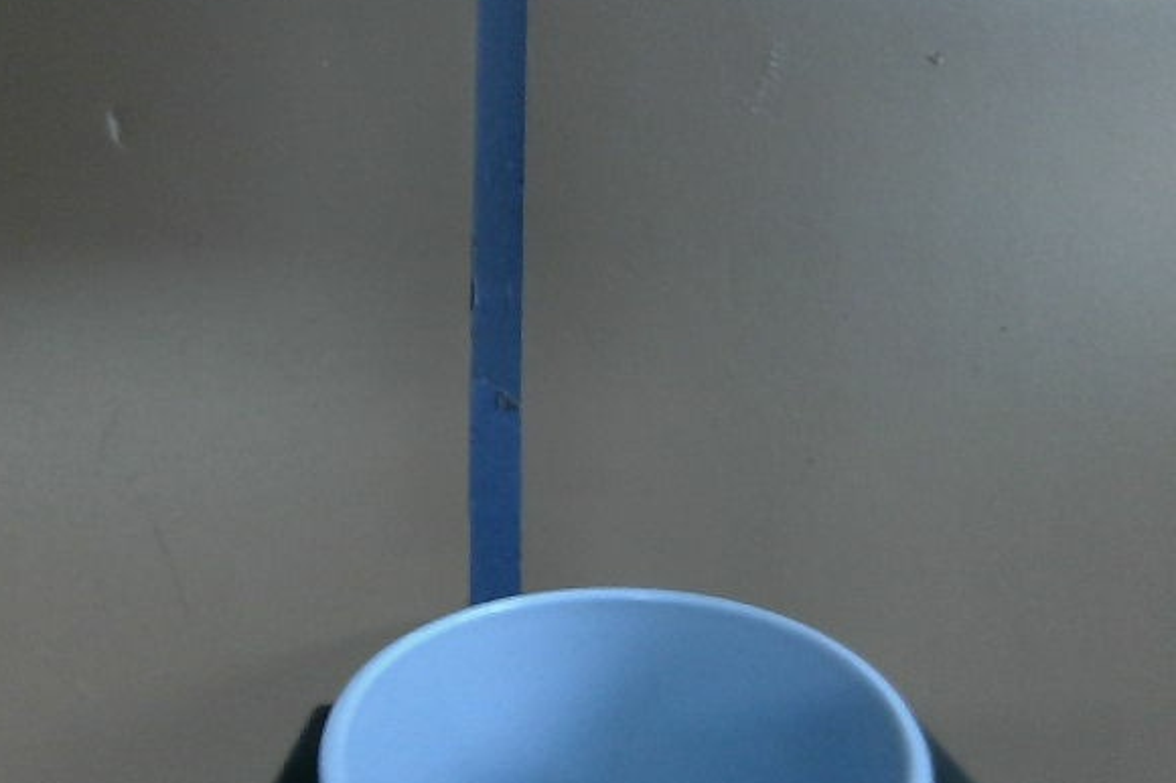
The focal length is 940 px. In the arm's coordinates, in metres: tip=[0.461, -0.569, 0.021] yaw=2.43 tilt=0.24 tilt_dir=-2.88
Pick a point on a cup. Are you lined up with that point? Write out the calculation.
Cup: at (589, 731)
Spot straight below the gripper: (601, 734)
Error right in the image ≈ -0.003 m
Error up in the image ≈ 0.002 m
Image right, in the arm's axes = (cos(yaw), sin(yaw)) = (cos(2.43), sin(2.43)) = (-0.757, 0.653)
Image up, in the arm's axes = (-sin(yaw), cos(yaw)) = (-0.653, -0.757)
Move = error right · image right + error up · image up = -0.003 · (-0.757, 0.653) + 0.002 · (-0.653, -0.757) = (0.001, -0.003) m
Target = tip + move = (0.461, -0.569) + (0.001, -0.003) = (0.462, -0.572) m
Length of the move = √(0.001² + (-0.003)²) = 0.003 m
Lined up (within 0.02 m)? 0.003 < 0.02, so yes
